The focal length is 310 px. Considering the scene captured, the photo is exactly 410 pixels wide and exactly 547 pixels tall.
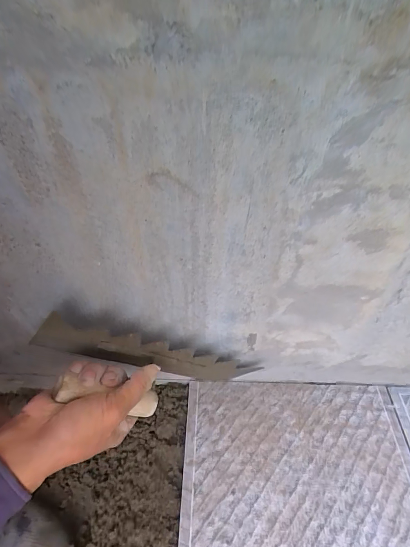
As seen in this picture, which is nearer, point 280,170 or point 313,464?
point 280,170

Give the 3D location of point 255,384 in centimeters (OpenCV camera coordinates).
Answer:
(7.8, 17.0, 47.9)

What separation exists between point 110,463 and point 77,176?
15.39 inches

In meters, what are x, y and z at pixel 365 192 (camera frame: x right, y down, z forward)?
(0.126, -0.063, 0.245)

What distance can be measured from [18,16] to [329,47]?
0.174 meters

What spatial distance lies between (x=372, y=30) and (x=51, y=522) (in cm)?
59.4

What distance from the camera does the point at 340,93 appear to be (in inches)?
7.79

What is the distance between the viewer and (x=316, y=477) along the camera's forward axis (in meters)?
0.398

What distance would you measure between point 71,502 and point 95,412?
25.9 centimetres

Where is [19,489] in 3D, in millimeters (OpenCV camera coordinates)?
(-149, 174, 252)

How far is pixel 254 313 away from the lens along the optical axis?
363 millimetres

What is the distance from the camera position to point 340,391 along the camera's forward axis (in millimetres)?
474

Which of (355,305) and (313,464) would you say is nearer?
(355,305)

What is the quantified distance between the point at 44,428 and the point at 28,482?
3.9 centimetres

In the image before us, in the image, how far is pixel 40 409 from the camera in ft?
0.947

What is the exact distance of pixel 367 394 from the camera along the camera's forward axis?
46.7 centimetres

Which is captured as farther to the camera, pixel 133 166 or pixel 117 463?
pixel 117 463

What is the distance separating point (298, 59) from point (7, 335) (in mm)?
441

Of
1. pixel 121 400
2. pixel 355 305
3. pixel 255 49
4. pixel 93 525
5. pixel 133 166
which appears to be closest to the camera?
pixel 255 49

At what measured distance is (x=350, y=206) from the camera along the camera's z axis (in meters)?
0.254

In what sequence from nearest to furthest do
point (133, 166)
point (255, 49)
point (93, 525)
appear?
point (255, 49) < point (133, 166) < point (93, 525)

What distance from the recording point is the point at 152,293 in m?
0.344

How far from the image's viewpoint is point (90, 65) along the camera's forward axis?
0.183 metres
